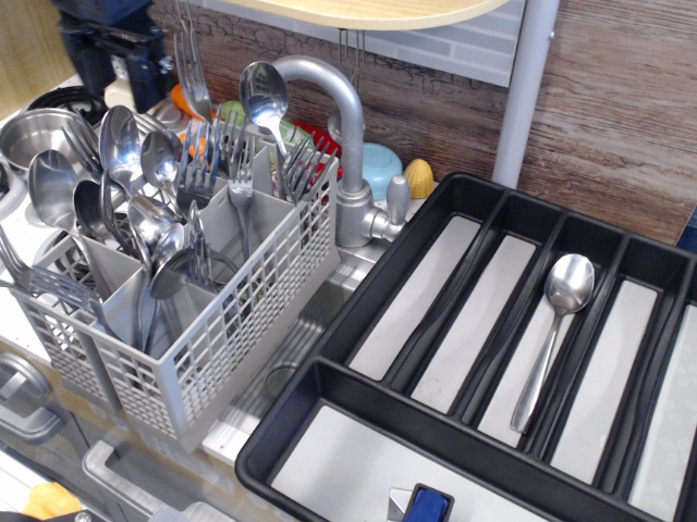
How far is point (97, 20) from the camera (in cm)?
45.6
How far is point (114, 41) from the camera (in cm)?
47.3
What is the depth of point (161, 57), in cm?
46.0
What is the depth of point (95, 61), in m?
0.506
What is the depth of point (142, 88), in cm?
47.3
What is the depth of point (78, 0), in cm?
45.3
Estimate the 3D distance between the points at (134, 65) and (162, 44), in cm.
2.6
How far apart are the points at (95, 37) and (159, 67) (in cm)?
6.0
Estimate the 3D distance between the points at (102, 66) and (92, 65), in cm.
1.1
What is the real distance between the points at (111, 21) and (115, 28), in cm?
0.7
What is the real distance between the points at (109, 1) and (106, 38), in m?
0.036
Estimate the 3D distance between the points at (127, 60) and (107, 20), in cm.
2.9
